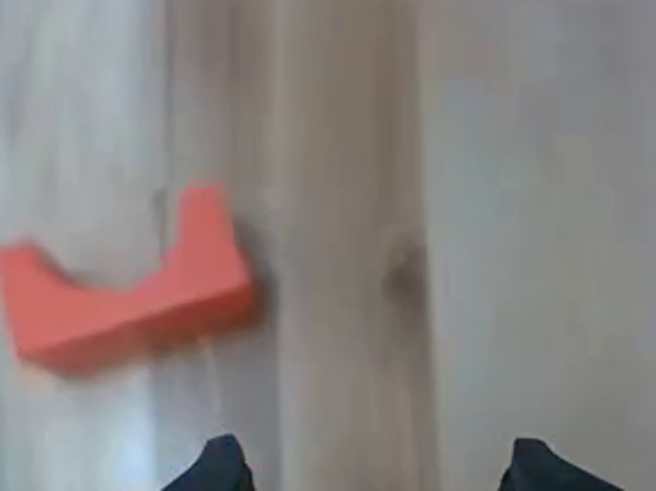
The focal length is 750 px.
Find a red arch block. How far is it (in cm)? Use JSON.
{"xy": [120, 301], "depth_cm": 18.0}
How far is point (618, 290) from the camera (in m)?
0.212
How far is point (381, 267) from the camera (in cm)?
21.4
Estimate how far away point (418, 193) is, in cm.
21.8
